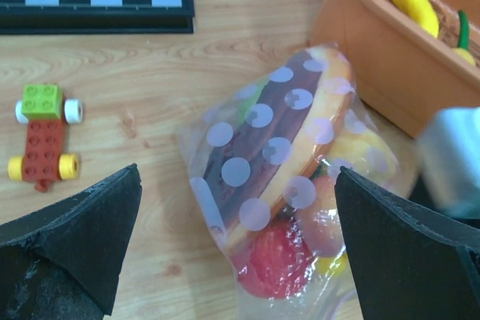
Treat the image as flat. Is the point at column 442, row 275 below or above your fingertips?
below

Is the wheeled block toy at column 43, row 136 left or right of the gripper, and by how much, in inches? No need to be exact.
left: 8 in

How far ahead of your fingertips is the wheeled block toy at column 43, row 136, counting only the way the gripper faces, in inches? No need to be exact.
about 5 in

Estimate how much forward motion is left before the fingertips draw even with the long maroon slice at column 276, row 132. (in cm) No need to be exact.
about 11 cm

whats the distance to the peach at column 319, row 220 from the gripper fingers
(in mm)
about 148 mm

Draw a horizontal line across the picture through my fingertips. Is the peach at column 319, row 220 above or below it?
below

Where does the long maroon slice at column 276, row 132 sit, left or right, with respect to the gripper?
right

